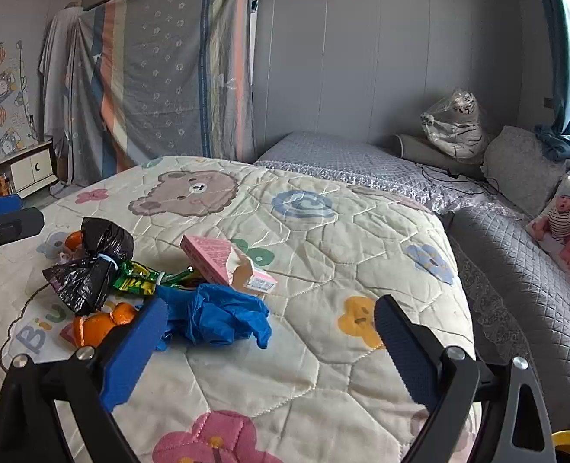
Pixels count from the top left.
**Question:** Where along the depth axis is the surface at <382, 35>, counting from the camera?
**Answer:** 146.7 centimetres, roughly.

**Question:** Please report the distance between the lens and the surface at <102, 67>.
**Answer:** 135.1 centimetres from the camera.

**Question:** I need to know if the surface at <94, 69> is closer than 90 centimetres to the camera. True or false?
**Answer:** False.

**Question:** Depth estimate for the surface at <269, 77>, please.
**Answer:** About 177.2 centimetres.

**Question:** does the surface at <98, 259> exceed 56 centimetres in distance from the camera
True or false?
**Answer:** False.

